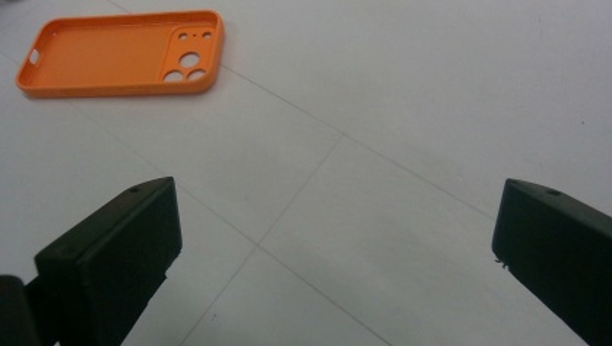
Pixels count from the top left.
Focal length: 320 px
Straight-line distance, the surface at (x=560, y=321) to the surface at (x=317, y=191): 145 mm.
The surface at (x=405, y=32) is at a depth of 251 mm.
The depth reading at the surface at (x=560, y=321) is 164 mm.
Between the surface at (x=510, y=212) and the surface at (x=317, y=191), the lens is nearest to the surface at (x=510, y=212).
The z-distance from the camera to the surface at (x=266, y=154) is 213 mm.
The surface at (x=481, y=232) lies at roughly 185 mm from the camera.
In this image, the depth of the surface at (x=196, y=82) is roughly 228 mm.
